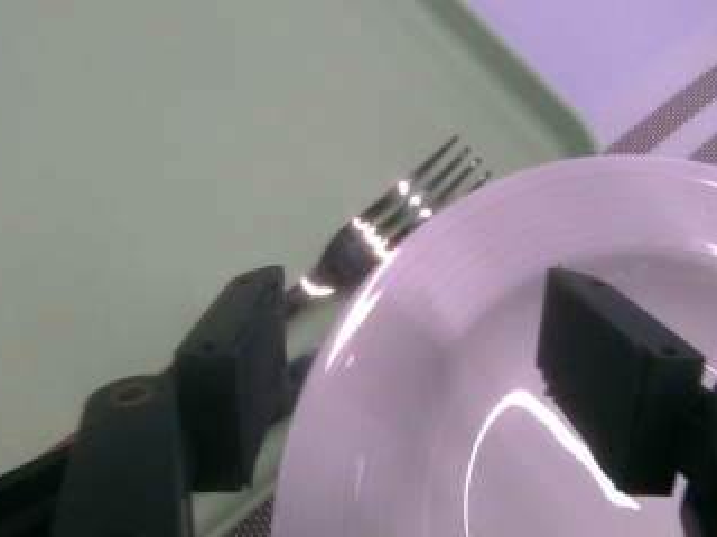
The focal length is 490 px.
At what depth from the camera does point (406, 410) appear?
0.134 meters

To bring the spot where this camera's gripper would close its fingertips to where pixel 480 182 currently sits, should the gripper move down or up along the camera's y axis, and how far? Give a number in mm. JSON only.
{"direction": "up", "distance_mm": 38}

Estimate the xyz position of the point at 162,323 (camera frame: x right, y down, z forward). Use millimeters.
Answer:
(-64, 18, 161)

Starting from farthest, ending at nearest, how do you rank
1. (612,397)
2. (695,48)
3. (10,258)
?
(695,48)
(10,258)
(612,397)

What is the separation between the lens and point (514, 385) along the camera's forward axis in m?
0.154

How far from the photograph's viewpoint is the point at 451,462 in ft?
0.477

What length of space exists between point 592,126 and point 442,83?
62 mm

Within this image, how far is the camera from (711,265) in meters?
0.148

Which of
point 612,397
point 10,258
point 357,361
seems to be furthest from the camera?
point 10,258

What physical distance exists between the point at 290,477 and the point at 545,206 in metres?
0.103

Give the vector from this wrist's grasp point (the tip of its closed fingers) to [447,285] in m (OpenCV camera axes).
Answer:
(0.014, -0.002, 0.026)

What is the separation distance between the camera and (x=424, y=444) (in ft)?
0.457

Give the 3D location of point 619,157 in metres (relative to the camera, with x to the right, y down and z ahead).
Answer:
(0.079, -0.034, 0.146)

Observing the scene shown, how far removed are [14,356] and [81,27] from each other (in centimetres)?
12.5

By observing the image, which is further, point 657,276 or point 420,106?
point 420,106

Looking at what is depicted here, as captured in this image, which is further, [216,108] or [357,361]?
[216,108]

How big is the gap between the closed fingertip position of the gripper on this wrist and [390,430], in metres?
0.042

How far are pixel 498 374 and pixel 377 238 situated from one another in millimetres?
60

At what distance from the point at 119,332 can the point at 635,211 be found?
0.167 meters

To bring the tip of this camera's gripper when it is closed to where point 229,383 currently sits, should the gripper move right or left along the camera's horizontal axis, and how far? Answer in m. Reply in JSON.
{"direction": "left", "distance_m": 0.029}

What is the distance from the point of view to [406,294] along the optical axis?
13.5 cm

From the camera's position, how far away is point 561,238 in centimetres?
14.4

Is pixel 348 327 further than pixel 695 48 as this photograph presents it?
No

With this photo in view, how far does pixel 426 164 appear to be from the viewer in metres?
0.178

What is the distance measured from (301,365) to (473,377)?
0.176 ft

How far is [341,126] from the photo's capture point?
18.3 cm

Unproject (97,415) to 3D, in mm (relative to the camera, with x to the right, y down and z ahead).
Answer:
(-33, 19, 63)
